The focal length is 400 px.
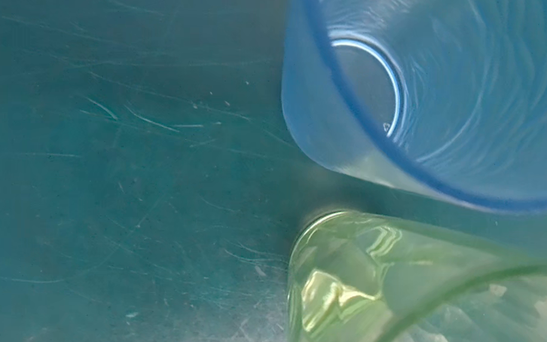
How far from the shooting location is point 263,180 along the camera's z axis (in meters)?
0.203

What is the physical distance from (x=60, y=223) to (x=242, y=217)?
8.2 cm

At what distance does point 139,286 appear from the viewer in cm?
20.0

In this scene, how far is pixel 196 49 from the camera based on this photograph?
0.661ft

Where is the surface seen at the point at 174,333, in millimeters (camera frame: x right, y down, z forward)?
(-48, 76, 201)

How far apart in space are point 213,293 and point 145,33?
0.389 ft

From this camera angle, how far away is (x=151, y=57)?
0.201m

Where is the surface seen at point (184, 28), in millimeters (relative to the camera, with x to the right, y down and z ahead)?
(-40, -60, 201)

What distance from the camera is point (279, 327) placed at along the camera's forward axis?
20.3 cm

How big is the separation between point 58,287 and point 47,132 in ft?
0.217

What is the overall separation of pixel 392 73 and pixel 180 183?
117mm

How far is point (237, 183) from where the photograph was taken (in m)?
0.202

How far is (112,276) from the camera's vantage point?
199 mm

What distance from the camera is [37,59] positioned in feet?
0.650

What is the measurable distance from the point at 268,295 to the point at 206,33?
12.3 cm

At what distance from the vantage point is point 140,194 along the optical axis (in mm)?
200

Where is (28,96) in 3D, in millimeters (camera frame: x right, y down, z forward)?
(-106, -29, 198)

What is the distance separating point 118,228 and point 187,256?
0.110ft
